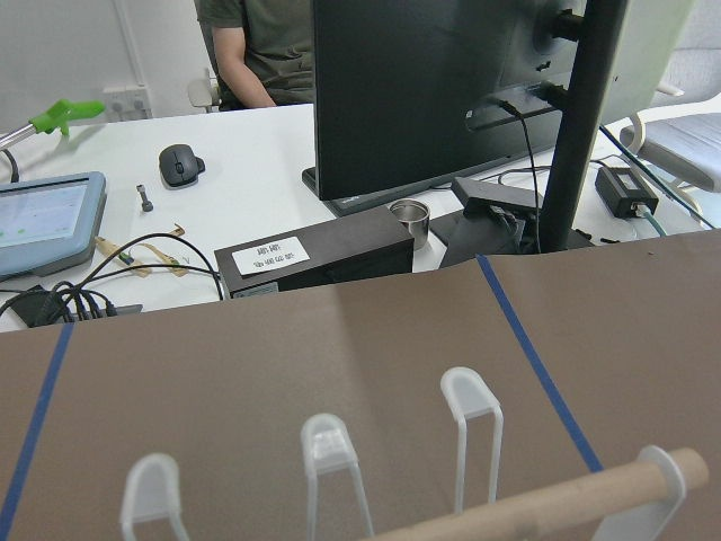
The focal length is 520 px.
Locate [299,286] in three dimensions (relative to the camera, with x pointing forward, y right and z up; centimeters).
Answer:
(59.2, -7.1, -2.0)

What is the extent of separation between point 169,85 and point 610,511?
2330mm

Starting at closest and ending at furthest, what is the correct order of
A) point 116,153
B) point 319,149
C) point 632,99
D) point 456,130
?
1. point 319,149
2. point 456,130
3. point 632,99
4. point 116,153

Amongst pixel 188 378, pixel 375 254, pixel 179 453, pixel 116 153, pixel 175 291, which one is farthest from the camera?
pixel 116 153

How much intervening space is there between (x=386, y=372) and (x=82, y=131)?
0.89 m

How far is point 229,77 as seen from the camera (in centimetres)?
143.7

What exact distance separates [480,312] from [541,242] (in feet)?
0.68

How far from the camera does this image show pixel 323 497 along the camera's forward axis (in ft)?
1.15

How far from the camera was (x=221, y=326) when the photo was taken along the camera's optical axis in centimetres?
47.0

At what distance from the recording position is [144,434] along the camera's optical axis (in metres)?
0.39

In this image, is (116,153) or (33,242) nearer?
(33,242)

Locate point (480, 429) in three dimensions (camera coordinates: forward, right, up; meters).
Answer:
(0.387, 0.088, -0.120)

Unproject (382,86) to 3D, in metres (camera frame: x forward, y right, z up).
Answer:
(0.502, 0.020, 0.176)

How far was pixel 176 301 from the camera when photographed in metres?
0.65

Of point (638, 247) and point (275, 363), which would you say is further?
point (638, 247)

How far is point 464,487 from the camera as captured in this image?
0.35m

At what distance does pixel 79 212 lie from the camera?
74.1 centimetres

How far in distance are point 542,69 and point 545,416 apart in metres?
0.39

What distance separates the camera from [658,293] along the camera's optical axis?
0.49 metres

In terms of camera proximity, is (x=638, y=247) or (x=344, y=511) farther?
(x=638, y=247)

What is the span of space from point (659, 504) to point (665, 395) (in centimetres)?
25.9

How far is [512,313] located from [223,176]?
0.58m

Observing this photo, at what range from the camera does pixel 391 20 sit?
18.23 inches
